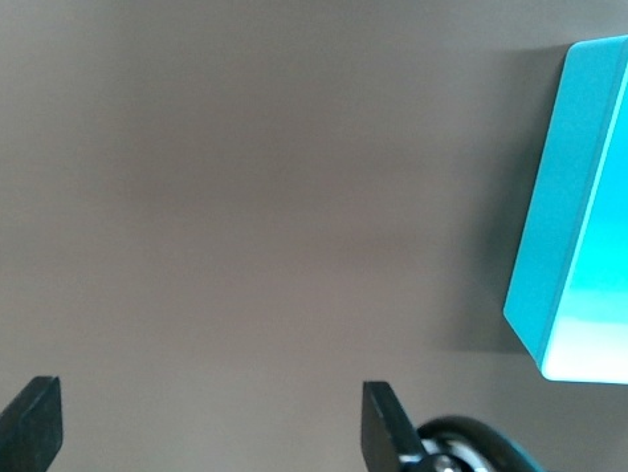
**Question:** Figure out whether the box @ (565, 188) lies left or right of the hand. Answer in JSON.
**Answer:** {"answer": "right"}

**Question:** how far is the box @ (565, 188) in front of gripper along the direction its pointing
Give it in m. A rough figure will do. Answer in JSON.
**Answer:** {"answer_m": 0.32}

